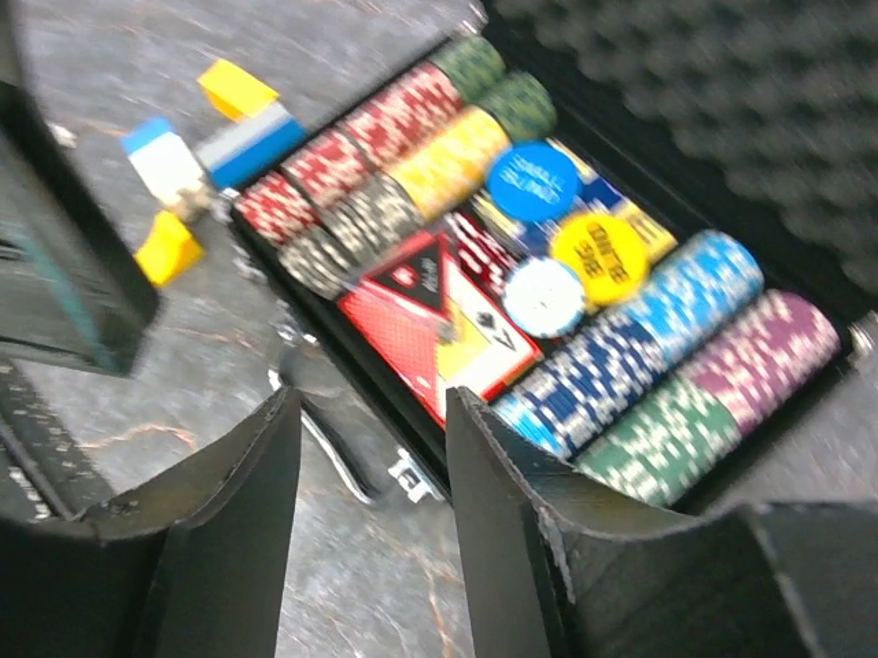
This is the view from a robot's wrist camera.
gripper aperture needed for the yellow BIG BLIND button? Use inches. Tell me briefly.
The yellow BIG BLIND button has a width of 2.0 in.
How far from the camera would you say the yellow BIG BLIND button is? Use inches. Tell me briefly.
The camera is separated from the yellow BIG BLIND button by 12.3 in.
